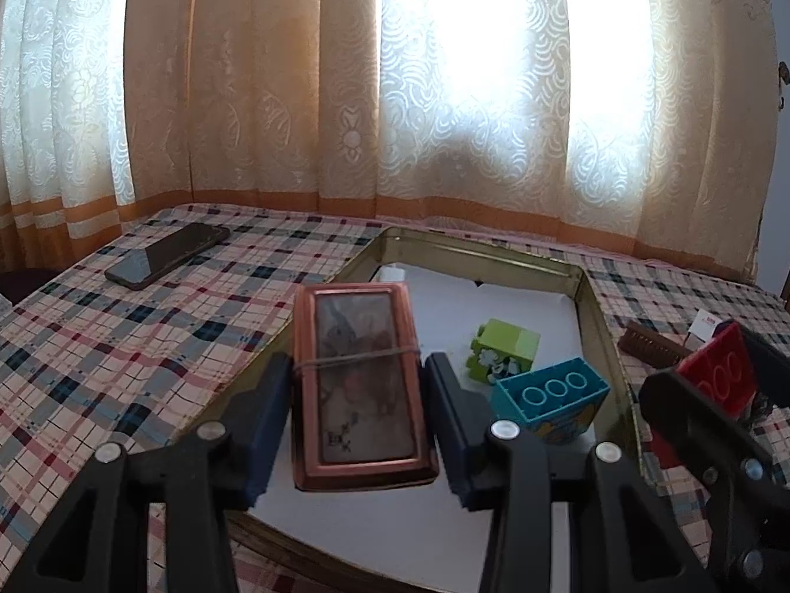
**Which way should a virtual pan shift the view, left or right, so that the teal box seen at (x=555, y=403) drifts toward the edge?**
left

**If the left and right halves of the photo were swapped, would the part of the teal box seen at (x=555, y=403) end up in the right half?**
no

